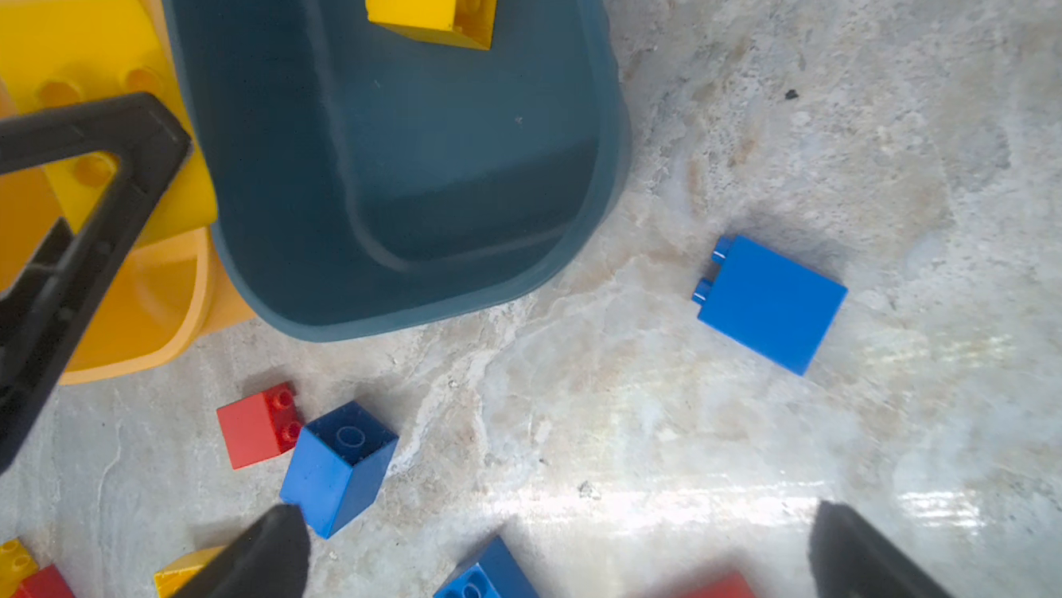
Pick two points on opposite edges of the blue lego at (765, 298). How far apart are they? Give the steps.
True span ≈ 3.1 cm
Opposite edges: (742, 344), (787, 258)
Apparent span = sqrt((787 - 742)^2 + (344 - 258)^2) = 97 px
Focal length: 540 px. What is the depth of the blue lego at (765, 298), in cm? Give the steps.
Depth = focal length * true span / apparent span = 540 * 3.1 / 97 = 17.3 cm
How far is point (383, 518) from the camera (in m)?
0.267
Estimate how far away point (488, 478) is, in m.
0.243
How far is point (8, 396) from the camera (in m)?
0.108
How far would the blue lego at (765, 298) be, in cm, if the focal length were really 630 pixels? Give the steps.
Depth = focal length * true span / apparent span = 630 * 3.1 / 97 = 20.1 cm
